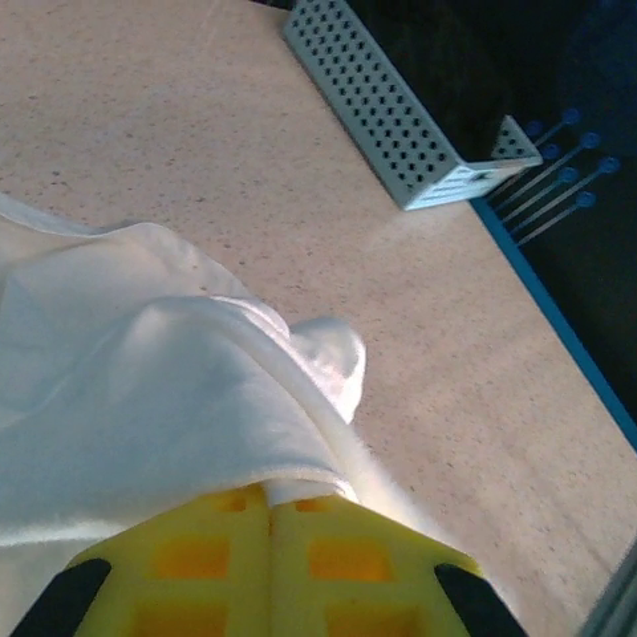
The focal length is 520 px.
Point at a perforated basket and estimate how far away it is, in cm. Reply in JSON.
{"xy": [404, 145], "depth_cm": 52.3}
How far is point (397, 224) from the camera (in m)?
0.534
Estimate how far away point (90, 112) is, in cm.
39.0
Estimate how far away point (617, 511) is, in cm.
48.8
